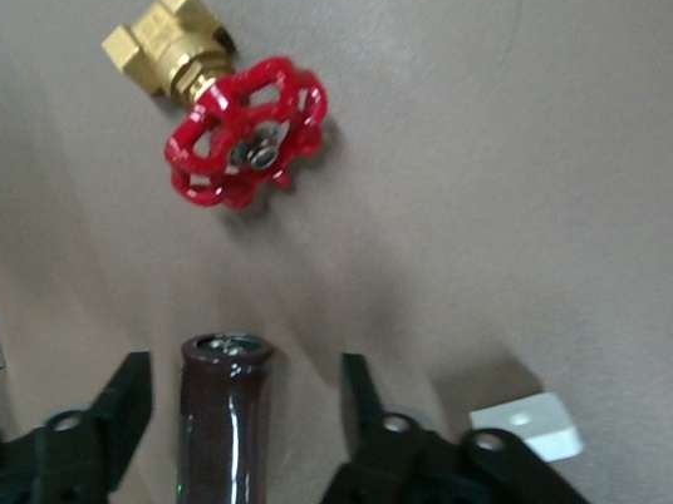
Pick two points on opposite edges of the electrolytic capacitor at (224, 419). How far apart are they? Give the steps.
Actual span ≈ 2.6 cm
Opposite edges: (180, 417), (264, 421)
Span in the image = √((264 − 180)² + (421 − 417)²) = 84 px
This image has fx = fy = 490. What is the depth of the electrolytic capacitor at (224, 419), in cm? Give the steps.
Depth = focal length × actual span / span in the image = 490 × 2.6 / 84 = 15.2 cm
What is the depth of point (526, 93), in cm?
14.8
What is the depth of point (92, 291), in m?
0.183
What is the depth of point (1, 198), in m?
0.192
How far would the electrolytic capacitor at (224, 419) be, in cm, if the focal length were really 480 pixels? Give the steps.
Depth = focal length × actual span / span in the image = 480 × 2.6 / 84 = 14.9 cm
